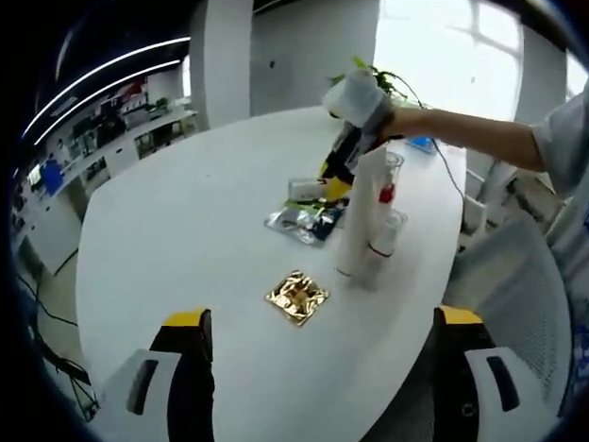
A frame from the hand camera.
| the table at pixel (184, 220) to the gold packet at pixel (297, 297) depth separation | 127 mm |
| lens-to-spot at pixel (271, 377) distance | 171 mm |
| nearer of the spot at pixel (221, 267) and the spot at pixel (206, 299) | The spot at pixel (206, 299) |
